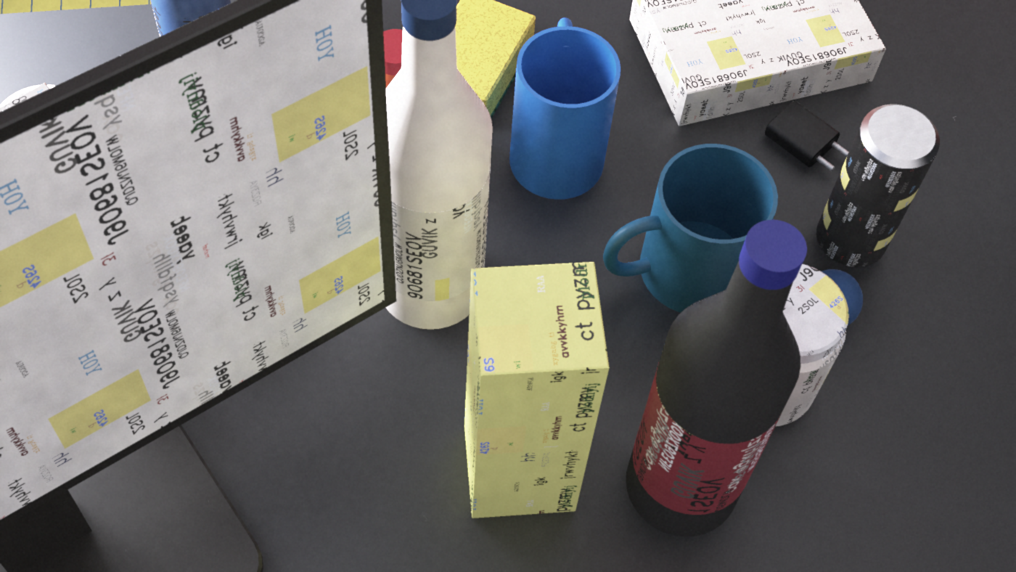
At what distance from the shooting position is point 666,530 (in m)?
0.918

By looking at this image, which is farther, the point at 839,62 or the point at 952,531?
the point at 839,62

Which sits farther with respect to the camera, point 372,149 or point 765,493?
point 765,493

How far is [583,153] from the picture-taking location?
1.006 meters

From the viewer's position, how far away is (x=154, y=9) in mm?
1064

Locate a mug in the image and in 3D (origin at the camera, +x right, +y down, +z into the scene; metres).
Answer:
(559, 132), at (0.036, -0.107, 0.980)

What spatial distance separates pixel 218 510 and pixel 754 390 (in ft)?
1.200

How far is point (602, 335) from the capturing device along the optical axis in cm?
75.5

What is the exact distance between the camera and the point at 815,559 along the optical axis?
0.918 metres

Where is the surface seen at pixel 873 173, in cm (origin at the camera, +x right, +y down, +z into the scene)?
(24.4, -7.5, 93.4)

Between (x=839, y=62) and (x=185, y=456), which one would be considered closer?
(x=185, y=456)

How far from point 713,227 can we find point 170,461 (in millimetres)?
424

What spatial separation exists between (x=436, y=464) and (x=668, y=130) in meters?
0.332

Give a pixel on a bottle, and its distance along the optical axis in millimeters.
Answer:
[719,390], 753 millimeters

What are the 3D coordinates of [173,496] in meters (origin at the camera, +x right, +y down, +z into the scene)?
(-0.217, 0.136, 0.909)

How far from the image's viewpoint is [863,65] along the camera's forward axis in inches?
43.24

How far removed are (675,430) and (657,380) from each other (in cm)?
3.0

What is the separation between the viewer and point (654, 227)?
3.101ft

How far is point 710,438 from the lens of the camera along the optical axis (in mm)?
789
